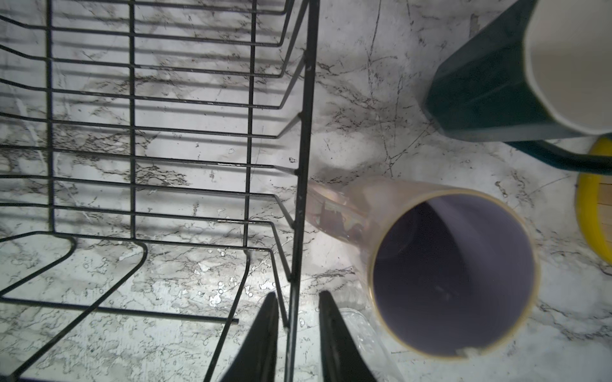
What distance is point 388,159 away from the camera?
219 millimetres

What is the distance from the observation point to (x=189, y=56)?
212mm

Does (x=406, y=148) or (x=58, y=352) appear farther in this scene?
(x=58, y=352)

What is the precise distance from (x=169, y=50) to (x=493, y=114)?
275mm

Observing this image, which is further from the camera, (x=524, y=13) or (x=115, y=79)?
(x=115, y=79)

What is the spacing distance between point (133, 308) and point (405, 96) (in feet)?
1.18

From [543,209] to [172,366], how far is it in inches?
16.93

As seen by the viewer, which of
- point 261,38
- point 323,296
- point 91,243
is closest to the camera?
point 323,296

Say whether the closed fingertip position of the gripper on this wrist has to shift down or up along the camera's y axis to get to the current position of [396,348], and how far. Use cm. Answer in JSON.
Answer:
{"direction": "down", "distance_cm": 11.8}

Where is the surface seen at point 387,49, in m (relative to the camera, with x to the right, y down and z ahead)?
(0.088, -0.125, 0.211)

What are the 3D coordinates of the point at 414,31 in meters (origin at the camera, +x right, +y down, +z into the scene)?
(0.114, -0.141, 0.209)

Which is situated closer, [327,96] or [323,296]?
[323,296]

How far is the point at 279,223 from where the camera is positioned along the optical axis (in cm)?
22.5

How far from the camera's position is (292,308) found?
105mm

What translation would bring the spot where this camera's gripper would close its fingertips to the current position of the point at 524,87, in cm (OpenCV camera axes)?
(11.5, -9.7, 1.4)

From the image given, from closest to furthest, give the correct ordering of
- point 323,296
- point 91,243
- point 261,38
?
point 323,296 → point 261,38 → point 91,243

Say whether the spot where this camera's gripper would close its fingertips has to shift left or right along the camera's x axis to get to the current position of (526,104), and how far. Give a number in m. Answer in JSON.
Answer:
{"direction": "right", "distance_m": 0.120}

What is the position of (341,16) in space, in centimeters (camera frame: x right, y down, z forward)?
(4.3, -15.3, 20.8)

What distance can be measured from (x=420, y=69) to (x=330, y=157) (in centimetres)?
12.0

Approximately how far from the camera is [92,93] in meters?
0.21

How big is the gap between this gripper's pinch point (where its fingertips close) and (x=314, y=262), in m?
0.14

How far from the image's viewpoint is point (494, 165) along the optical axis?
21.8 cm

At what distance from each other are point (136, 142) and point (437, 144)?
30.8 cm

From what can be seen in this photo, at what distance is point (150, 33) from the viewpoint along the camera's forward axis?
212 mm

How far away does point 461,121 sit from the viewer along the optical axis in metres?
0.16

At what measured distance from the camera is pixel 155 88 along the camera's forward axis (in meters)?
0.21

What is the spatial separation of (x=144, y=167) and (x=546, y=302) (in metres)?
0.45
